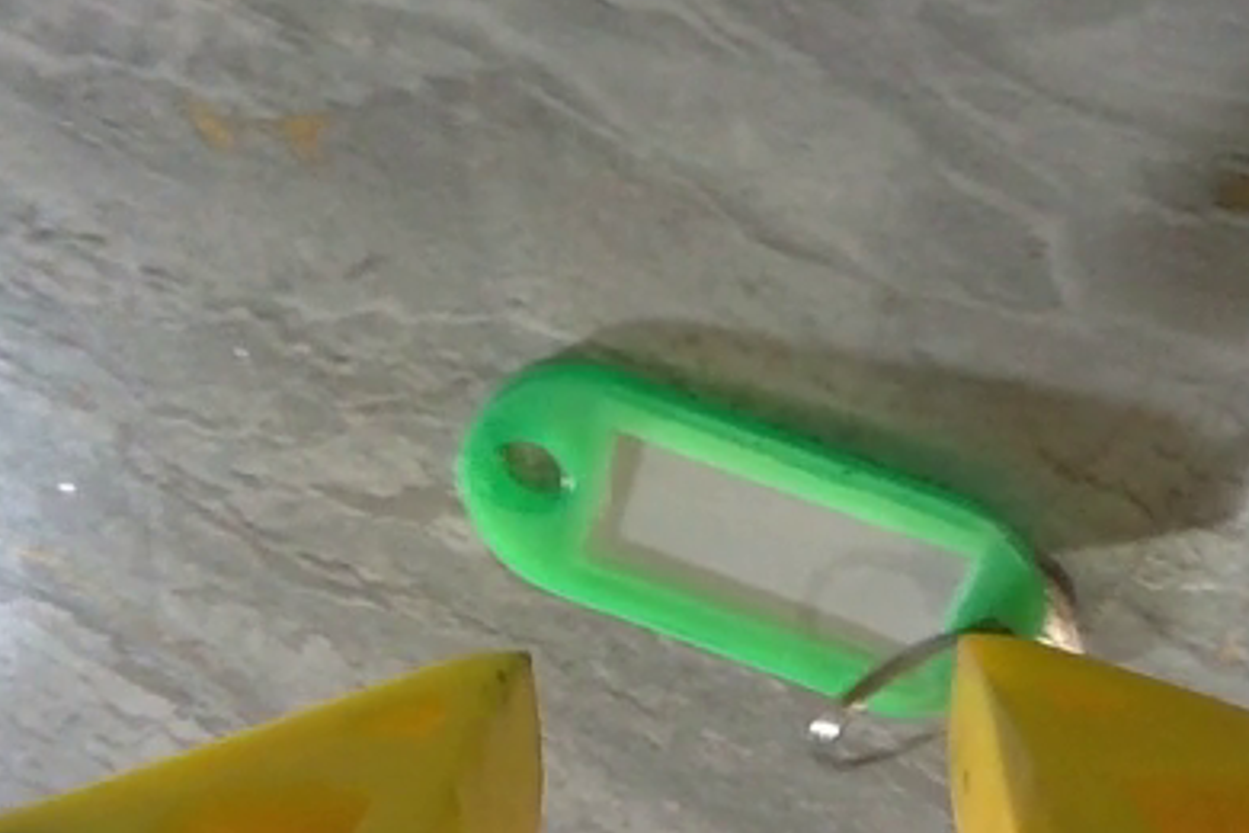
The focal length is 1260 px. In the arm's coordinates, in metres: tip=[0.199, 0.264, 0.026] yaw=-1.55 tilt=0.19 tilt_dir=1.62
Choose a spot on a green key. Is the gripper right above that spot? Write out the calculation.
Green key: at (744, 536)
Spot straight below the gripper: (772, 585)
Error right in the picture: about -0.002 m
Error up in the picture: about 0.005 m
Picture right, in the arm's axes = (cos(yaw), sin(yaw)) = (cos(-1.55), sin(-1.55)) = (0.021, -1.000)
Picture up, in the arm's axes = (-sin(yaw), cos(yaw)) = (1.000, 0.021)
Move = error right * picture right + error up * picture up = -0.002 * (0.021, -1.000) + 0.005 * (1.000, 0.021) = (0.005, 0.002) m
Target = tip + move = (0.199, 0.264) + (0.005, 0.002) = (0.204, 0.266) m
Distance to move = sqrt(0.005^2 + 0.002^2) = 0.005 m
Lined up (within 0.02 m)? 0.005 < 0.02, so yes
